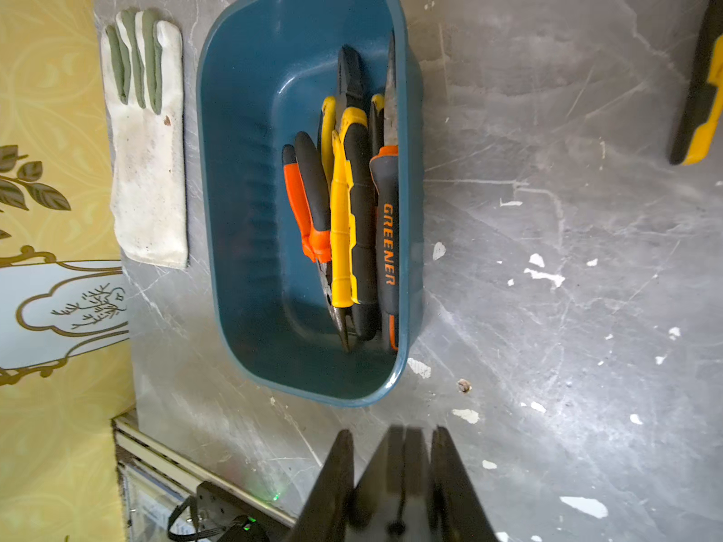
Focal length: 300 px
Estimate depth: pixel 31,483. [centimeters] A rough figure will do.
Roughly 44 centimeters.

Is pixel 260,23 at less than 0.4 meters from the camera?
Yes.

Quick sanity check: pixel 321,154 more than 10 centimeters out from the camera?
Yes.

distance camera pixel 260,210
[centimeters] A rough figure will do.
Around 27 centimeters.

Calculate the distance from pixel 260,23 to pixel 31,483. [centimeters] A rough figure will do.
Just about 60 centimeters.

